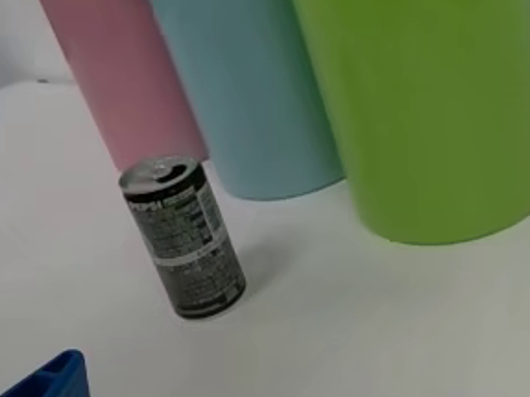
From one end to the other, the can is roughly 109 millimetres.
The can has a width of 50 millimetres.
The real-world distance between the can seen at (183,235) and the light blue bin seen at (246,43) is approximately 160 millimetres.
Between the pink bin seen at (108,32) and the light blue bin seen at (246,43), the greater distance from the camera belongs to the pink bin.
